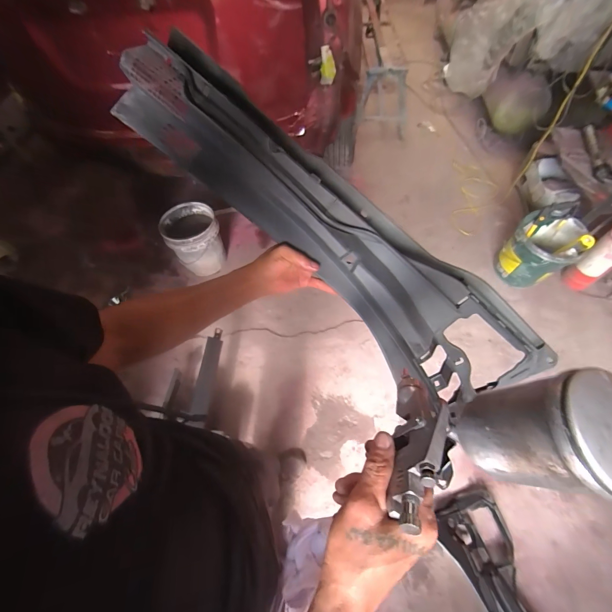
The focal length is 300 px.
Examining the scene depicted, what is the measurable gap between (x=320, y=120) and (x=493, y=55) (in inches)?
59.66

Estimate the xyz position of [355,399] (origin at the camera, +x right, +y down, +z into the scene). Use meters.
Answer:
(0.221, 0.416, 1.323)

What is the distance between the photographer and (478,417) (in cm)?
24.8

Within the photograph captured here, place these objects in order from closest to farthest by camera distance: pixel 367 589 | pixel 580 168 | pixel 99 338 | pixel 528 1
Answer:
pixel 367 589 < pixel 99 338 < pixel 580 168 < pixel 528 1

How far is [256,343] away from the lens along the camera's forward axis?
151.9 centimetres

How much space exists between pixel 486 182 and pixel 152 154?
6.544 ft

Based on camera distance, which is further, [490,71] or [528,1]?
[490,71]

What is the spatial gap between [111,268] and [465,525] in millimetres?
2227

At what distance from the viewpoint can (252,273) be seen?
0.479m

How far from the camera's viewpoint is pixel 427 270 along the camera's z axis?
0.490 m

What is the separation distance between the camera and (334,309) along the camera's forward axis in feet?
5.459

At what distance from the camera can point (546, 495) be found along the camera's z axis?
1203mm

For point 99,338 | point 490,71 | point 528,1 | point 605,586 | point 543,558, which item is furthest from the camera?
point 490,71

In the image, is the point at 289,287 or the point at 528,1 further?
the point at 528,1

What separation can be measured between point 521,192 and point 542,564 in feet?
6.088

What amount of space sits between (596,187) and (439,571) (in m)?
1.807

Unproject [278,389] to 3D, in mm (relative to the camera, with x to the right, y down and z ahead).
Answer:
(-129, 391, 1396)

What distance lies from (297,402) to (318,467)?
27.6cm

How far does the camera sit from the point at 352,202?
0.512m

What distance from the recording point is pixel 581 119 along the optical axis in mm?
1678

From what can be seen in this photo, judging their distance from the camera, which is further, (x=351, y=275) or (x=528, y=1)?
(x=528, y=1)

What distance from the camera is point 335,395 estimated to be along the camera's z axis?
4.442ft

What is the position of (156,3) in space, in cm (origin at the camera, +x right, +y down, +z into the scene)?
(-49.6, -100.4, 98.5)
